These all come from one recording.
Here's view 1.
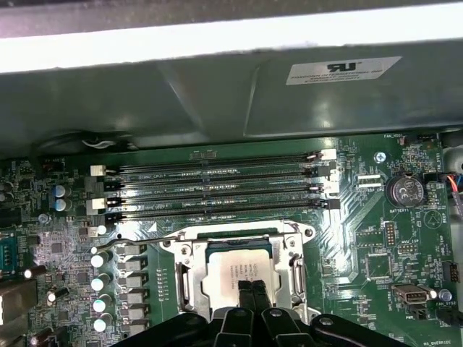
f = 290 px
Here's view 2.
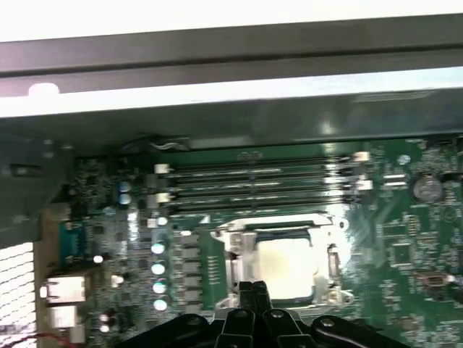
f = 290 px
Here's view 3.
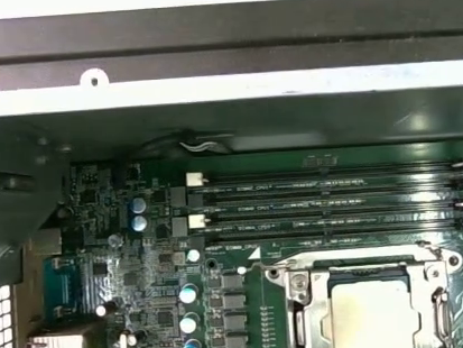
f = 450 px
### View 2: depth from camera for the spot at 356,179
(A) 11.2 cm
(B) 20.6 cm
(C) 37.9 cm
B

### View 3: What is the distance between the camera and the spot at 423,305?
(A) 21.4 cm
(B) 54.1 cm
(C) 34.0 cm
A

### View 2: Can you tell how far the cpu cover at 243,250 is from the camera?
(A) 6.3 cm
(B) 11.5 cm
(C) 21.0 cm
C

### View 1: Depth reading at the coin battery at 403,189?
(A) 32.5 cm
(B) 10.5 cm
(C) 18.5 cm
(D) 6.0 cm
C

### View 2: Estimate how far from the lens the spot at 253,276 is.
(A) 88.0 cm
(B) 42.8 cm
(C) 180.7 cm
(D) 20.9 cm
D

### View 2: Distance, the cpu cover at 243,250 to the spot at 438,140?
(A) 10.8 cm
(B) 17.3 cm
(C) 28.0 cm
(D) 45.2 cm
B

